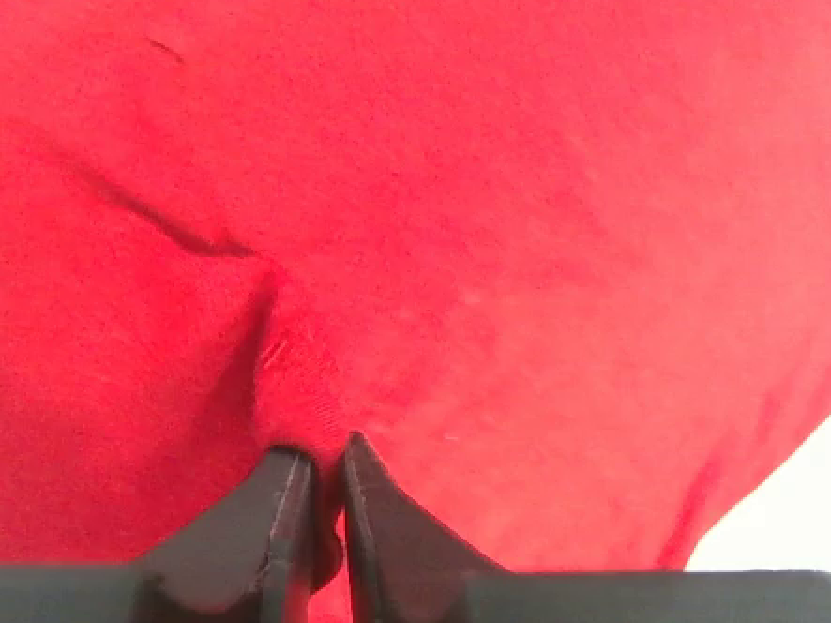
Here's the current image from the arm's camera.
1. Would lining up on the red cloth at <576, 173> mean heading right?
Yes
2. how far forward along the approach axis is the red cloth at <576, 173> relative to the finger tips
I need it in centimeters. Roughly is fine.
8 cm
